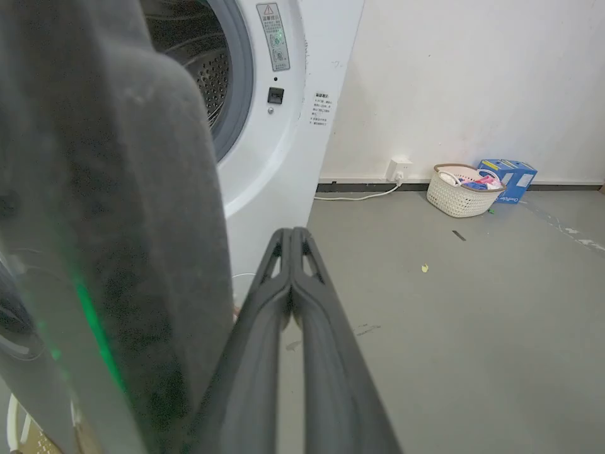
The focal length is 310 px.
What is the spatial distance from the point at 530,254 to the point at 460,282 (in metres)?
0.44

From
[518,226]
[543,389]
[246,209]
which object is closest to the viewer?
[246,209]

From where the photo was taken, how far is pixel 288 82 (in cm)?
43.3

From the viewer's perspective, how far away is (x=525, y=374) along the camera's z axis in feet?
2.38

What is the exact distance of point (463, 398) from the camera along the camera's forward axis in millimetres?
649

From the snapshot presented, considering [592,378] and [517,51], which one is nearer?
[592,378]

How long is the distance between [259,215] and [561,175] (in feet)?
6.59

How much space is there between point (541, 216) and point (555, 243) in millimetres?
249

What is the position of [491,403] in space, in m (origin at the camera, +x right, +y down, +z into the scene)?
(0.400, 0.376, 0.651)

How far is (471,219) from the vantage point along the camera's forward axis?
1331 millimetres

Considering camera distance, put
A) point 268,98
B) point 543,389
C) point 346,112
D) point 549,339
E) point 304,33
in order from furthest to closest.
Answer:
point 346,112 > point 549,339 > point 543,389 > point 268,98 > point 304,33

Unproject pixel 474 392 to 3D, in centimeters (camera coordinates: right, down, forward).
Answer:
(37.1, 35.9, 66.6)

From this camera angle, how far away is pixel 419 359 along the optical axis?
71.0 centimetres

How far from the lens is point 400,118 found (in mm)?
1180

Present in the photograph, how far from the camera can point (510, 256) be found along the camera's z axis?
1143 mm

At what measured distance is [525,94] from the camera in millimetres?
1302

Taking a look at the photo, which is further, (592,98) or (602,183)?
(602,183)

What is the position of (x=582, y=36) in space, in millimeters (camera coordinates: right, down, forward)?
(1164, -793, 1205)

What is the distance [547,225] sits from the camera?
1.41 m

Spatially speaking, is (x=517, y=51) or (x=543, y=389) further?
(x=517, y=51)

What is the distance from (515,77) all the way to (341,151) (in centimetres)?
80.4

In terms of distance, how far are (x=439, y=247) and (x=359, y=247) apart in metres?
0.32

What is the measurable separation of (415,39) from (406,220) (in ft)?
2.10
